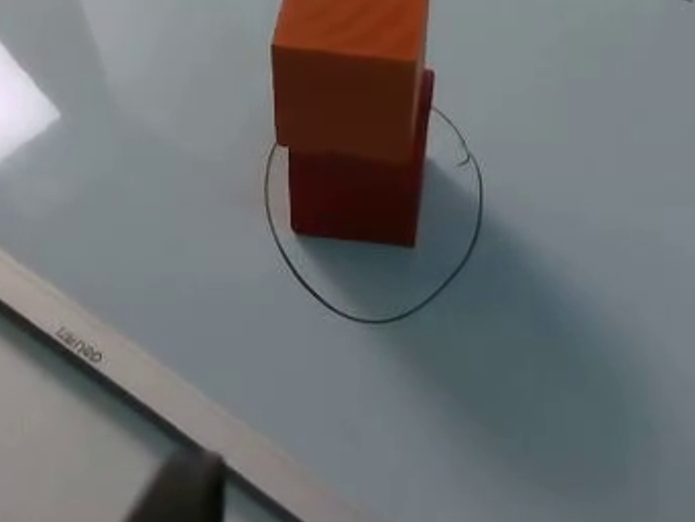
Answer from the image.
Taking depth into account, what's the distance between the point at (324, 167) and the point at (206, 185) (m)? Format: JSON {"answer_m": 0.070}
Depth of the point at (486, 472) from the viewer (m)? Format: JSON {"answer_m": 0.423}
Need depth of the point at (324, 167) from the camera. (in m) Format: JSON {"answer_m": 0.450}
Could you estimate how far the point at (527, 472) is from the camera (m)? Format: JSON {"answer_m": 0.424}
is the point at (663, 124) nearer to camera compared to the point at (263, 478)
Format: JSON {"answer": false}
